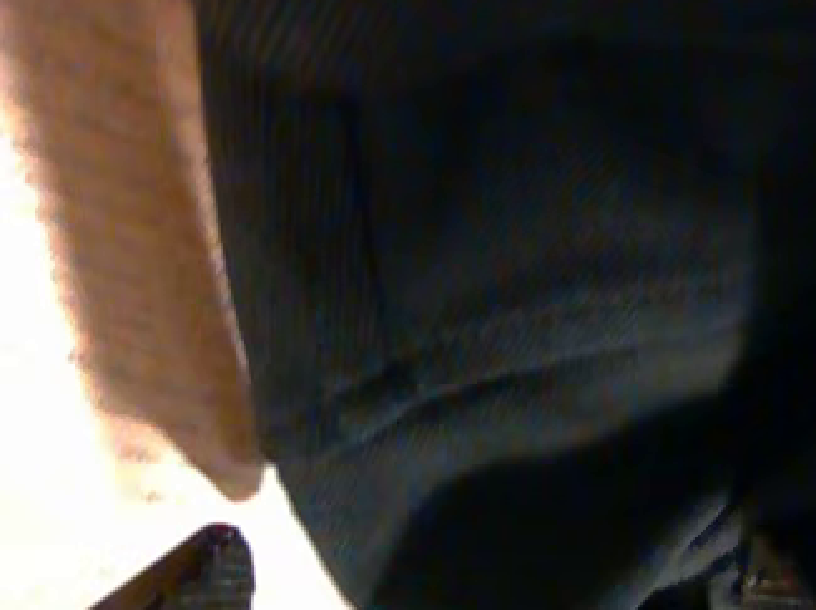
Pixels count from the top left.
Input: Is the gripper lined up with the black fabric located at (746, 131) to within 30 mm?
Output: No
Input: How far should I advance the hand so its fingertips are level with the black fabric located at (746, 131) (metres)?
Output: Around 0.015 m
